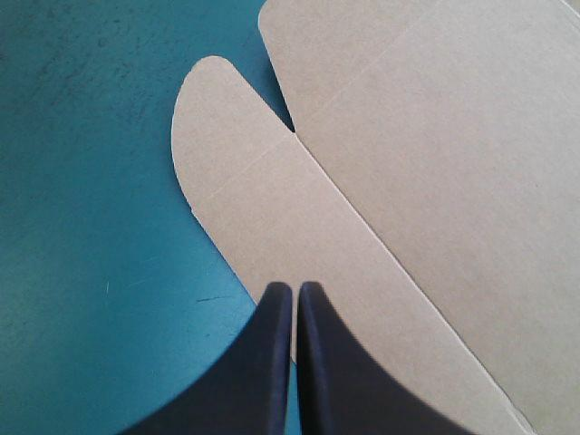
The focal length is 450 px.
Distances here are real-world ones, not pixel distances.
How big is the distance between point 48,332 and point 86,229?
0.077 metres

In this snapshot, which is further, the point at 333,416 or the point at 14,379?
the point at 14,379

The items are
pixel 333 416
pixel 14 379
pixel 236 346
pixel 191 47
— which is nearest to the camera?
pixel 333 416

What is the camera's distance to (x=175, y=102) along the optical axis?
374 mm

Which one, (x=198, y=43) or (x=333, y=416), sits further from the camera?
(x=198, y=43)

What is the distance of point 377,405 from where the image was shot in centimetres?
6.7

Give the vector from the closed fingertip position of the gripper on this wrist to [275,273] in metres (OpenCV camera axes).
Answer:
(-0.011, 0.022, 0.196)

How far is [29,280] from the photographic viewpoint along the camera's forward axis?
0.335m

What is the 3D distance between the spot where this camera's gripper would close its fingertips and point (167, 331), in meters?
0.228

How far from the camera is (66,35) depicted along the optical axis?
1.307 ft

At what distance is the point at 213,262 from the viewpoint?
0.336 meters

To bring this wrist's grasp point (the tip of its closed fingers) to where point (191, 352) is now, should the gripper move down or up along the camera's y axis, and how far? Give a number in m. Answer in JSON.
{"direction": "down", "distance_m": 0.078}

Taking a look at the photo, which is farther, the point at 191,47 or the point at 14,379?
the point at 191,47

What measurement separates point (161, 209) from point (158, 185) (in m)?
0.021

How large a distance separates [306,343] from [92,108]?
1.136ft

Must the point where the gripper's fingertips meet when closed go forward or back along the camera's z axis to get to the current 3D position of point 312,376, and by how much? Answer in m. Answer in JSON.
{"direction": "back", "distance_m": 0.043}

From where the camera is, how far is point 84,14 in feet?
1.332

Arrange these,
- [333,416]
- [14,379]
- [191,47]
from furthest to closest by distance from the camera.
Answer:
[191,47] → [14,379] → [333,416]

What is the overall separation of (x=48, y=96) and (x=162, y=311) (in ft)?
0.681

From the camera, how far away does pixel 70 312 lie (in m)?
0.328

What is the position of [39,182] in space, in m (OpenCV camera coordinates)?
(-0.198, -0.011, 0.358)

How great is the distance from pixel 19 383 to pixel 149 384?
91 mm

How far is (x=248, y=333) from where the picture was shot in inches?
3.58

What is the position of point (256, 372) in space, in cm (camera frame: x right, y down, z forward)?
(-0.5, 3.0, 7.7)

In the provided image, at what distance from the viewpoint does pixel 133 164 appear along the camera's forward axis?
1.184 ft

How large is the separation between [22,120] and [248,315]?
24.8 cm

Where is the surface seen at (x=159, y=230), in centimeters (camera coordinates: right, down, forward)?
(-10.0, 2.6, 34.4)
